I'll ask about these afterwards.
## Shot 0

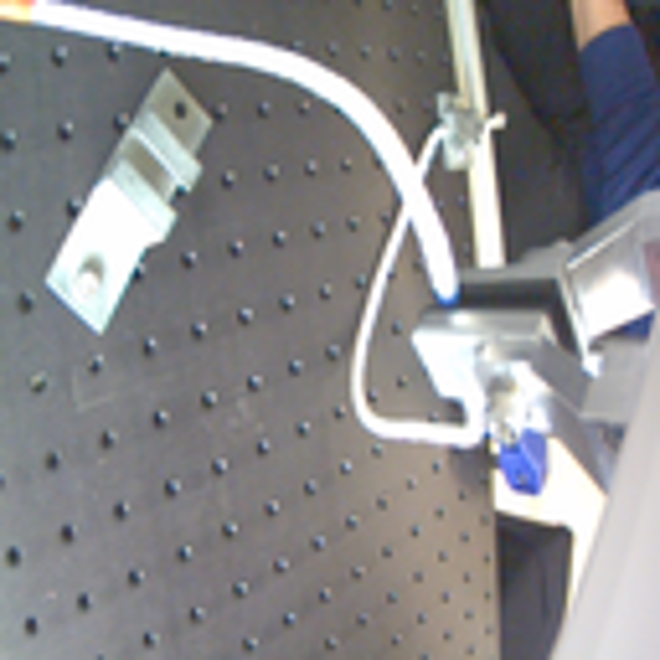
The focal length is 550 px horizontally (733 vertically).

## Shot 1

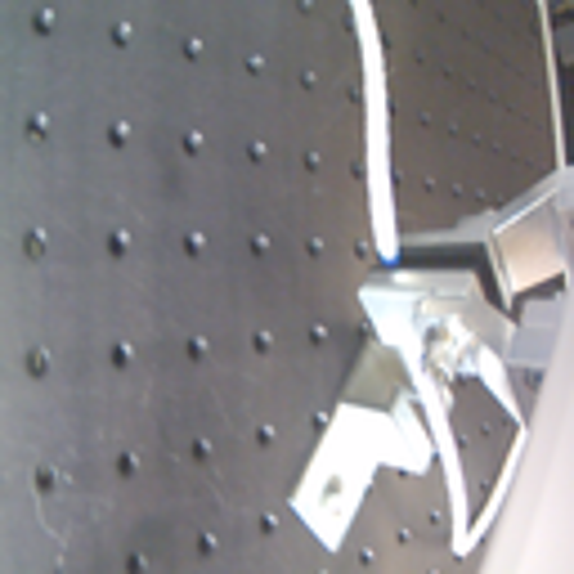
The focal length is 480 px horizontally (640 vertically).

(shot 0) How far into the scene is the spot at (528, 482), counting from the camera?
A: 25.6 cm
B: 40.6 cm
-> B
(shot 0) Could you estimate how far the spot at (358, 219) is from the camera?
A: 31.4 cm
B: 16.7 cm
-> A
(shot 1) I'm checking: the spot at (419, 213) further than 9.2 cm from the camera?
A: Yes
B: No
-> A
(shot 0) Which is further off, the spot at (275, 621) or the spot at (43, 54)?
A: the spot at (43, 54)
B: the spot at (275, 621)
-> B
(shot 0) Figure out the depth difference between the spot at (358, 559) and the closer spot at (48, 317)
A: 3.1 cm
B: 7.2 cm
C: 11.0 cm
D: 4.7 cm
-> C
